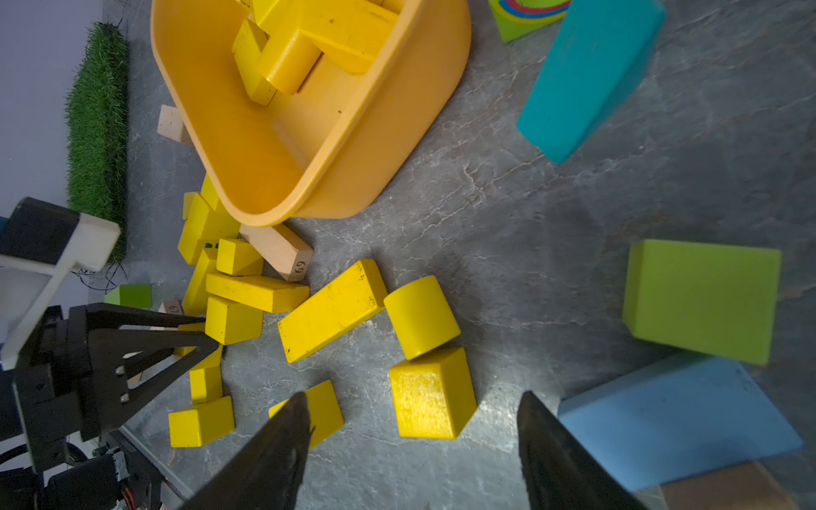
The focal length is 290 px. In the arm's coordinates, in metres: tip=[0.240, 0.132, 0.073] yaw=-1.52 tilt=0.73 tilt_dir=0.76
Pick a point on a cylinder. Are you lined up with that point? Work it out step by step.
Cylinder: pixel (422, 315)
Spot straight below the gripper: (458, 372)
Offset right in the image ≈ -0.016 m
Offset up in the image ≈ 0.024 m
Image right, in the arm's axes = (cos(yaw), sin(yaw)) = (cos(-1.52), sin(-1.52)) = (0.051, -0.999)
Image up, in the arm's axes = (-sin(yaw), cos(yaw)) = (0.999, 0.051)
Move = offset right × image right + offset up × image up = -0.016 × (0.051, -0.999) + 0.024 × (0.999, 0.051) = (0.023, 0.017) m
Target = tip + move = (0.240, 0.132) + (0.023, 0.017) = (0.263, 0.149) m
Distance to move = √(0.023² + 0.017²) = 0.029 m
Lined up (within 0.02 m)? 0.029 ≥ 0.02, so no
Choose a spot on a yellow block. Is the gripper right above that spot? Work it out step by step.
Yellow block: pixel (432, 392)
Spot straight below the gripper: (458, 372)
Offset right in the image ≈ -0.008 m
Offset up in the image ≈ -0.008 m
Image right, in the arm's axes = (cos(yaw), sin(yaw)) = (cos(-1.52), sin(-1.52)) = (0.051, -0.999)
Image up, in the arm's axes = (-sin(yaw), cos(yaw)) = (0.999, 0.051)
Move = offset right × image right + offset up × image up = -0.008 × (0.051, -0.999) + (-0.008) × (0.999, 0.051) = (-0.008, 0.008) m
Target = tip + move = (0.240, 0.132) + (-0.008, 0.008) = (0.232, 0.140) m
Distance to move = √((-0.008)² + 0.008²) = 0.011 m
Lined up (within 0.02 m)? 0.011 < 0.02, so yes
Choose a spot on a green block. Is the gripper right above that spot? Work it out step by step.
Green block: pixel (702, 300)
Spot straight below the gripper: (458, 372)
Offset right in the image ≈ 0.081 m
Offset up in the image ≈ 0.035 m
Image right, in the arm's axes = (cos(yaw), sin(yaw)) = (cos(-1.52), sin(-1.52)) = (0.051, -0.999)
Image up, in the arm's axes = (-sin(yaw), cos(yaw)) = (0.999, 0.051)
Move = offset right × image right + offset up × image up = 0.081 × (0.051, -0.999) + 0.035 × (0.999, 0.051) = (0.039, -0.079) m
Target = tip + move = (0.240, 0.132) + (0.039, -0.079) = (0.279, 0.053) m
Distance to move = √(0.039² + (-0.079)²) = 0.088 m
Lined up (within 0.02 m)? 0.088 ≥ 0.02, so no
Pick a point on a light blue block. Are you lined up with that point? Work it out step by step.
Light blue block: pixel (676, 423)
Spot straight below the gripper: (458, 372)
Offset right in the image ≈ 0.076 m
Offset up in the image ≈ -0.005 m
Image right, in the arm's axes = (cos(yaw), sin(yaw)) = (cos(-1.52), sin(-1.52)) = (0.051, -0.999)
Image up, in the arm's axes = (-sin(yaw), cos(yaw)) = (0.999, 0.051)
Move = offset right × image right + offset up × image up = 0.076 × (0.051, -0.999) + (-0.005) × (0.999, 0.051) = (-0.001, -0.076) m
Target = tip + move = (0.240, 0.132) + (-0.001, -0.076) = (0.239, 0.056) m
Distance to move = √((-0.001)² + (-0.076)²) = 0.076 m
Lined up (within 0.02 m)? 0.076 ≥ 0.02, so no
